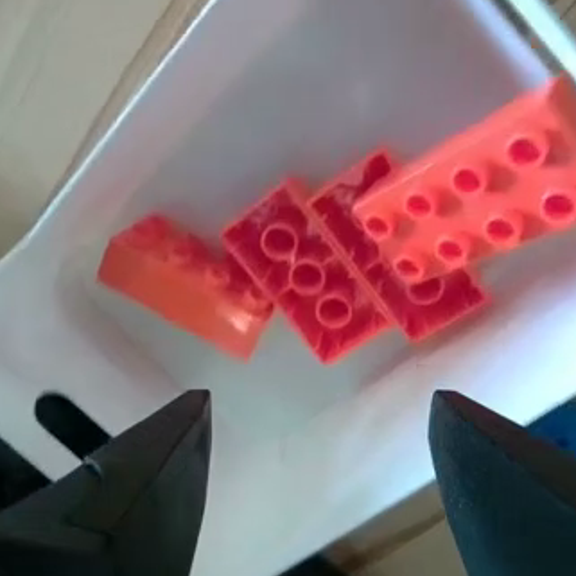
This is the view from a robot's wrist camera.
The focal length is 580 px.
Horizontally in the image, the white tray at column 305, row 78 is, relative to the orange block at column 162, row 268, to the right.
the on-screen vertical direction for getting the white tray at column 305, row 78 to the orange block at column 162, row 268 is down
